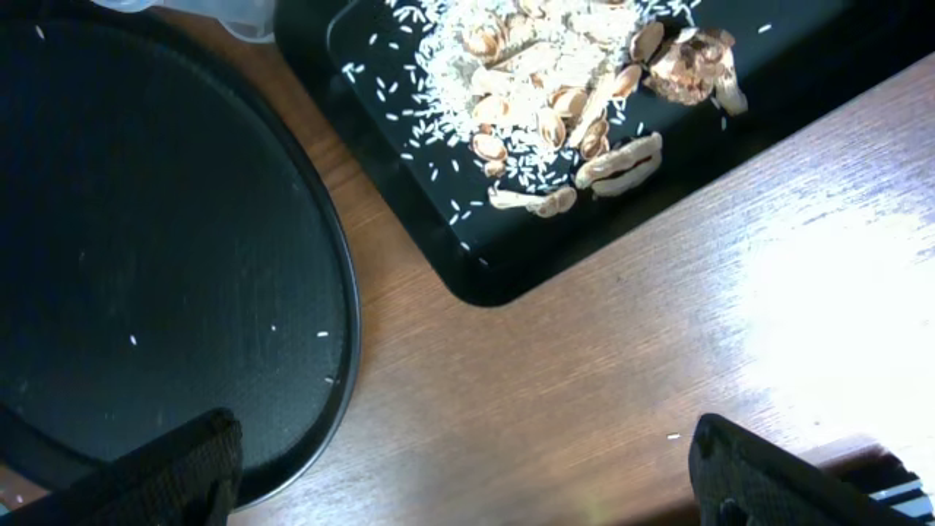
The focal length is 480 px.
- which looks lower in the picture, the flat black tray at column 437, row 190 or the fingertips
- the fingertips
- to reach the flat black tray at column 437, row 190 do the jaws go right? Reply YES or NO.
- NO
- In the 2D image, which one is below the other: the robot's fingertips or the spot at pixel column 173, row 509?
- the spot at pixel column 173, row 509
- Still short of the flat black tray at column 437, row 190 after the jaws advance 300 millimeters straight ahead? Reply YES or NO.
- NO
